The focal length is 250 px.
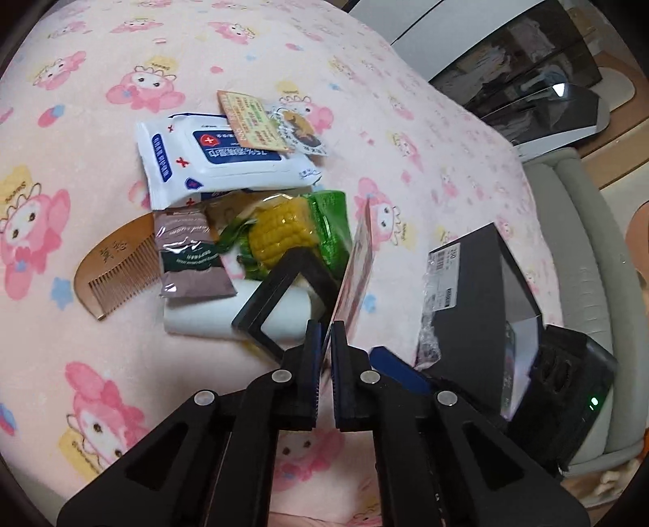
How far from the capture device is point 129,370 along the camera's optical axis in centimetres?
10.9

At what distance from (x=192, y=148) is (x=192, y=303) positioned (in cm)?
11.0

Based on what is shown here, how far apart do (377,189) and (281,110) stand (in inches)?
6.01

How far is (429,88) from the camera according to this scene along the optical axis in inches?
31.43

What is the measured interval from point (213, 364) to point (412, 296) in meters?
0.217

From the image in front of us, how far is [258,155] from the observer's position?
18.8 cm

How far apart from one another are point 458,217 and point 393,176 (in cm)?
21.1

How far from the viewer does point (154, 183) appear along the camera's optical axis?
12.5 centimetres

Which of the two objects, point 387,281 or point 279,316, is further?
point 387,281

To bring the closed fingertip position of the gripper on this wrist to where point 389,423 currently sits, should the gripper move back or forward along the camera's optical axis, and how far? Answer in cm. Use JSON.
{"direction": "back", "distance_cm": 7.6}

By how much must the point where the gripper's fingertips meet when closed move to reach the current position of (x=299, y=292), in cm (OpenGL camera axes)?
(-1.5, 1.6, -3.1)

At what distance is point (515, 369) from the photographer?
351 millimetres

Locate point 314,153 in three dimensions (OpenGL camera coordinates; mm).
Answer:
(-9, 113, -238)

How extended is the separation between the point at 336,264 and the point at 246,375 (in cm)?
10.9

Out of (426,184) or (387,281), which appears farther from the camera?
(426,184)

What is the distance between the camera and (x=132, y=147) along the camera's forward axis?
14.2 cm

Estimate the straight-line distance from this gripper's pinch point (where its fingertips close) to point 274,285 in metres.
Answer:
0.038

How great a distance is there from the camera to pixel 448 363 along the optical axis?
0.713ft

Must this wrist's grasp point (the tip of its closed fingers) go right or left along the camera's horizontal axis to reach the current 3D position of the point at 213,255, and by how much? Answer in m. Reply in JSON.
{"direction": "left", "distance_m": 0.064}

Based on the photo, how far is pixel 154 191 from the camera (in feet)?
0.408

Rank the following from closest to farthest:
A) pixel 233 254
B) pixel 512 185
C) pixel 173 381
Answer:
pixel 173 381
pixel 233 254
pixel 512 185

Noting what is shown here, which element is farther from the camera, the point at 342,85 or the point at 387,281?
the point at 342,85

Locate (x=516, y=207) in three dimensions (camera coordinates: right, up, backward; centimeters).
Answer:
(68.3, 19.9, -66.7)

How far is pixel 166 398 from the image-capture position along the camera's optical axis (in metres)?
0.118

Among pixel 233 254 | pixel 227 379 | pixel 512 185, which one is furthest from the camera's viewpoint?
pixel 512 185

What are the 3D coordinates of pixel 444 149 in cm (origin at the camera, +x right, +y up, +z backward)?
(31.7, 30.0, -54.6)

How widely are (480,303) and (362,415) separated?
0.735 ft
